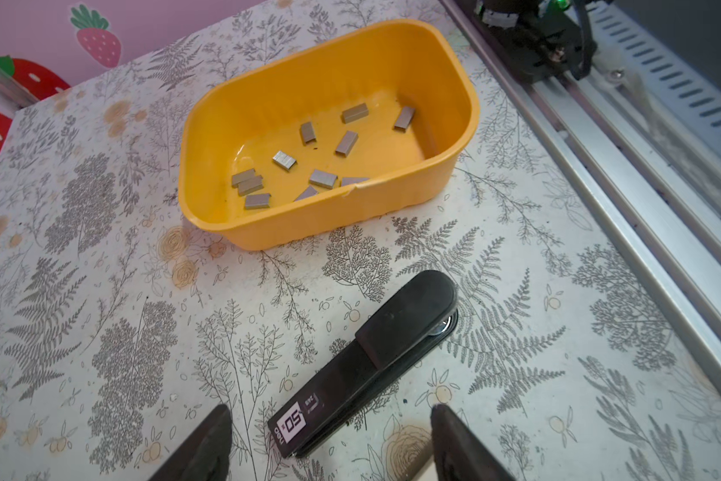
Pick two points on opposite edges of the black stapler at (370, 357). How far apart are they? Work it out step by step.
Real span ~ 14.4 cm
Edge pixels: (275, 440), (454, 285)
Span in the image = sqrt((454 - 275)**2 + (440 - 285)**2) = 237 px
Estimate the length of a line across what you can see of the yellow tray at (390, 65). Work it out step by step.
Real span ~ 24.4 cm
Edge pixels: (179, 186), (473, 88)
Span in the image = sqrt((473 - 179)**2 + (186 - 88)**2) = 310 px
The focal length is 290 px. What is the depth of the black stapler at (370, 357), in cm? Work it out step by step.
Distance = focal length * real span / span in the image = 290 * 14.4 / 237 = 17.6 cm
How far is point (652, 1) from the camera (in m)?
0.286
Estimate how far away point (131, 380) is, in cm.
26.0
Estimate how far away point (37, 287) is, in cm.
33.4
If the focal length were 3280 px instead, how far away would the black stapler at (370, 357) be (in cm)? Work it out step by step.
Distance = focal length * real span / span in the image = 3280 * 14.4 / 237 = 199.3 cm
